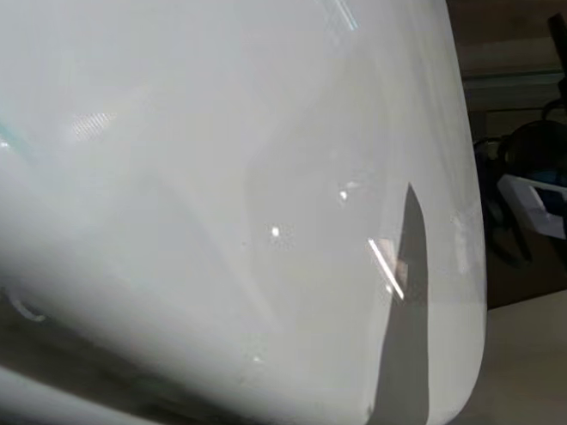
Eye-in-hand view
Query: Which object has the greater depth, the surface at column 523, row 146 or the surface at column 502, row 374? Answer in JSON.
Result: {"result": "surface at column 523, row 146"}
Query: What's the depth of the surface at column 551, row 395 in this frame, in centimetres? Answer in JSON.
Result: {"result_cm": 28.5}
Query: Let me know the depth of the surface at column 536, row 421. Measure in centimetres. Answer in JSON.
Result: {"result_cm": 30.7}
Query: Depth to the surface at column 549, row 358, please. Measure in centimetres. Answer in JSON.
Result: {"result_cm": 27.9}
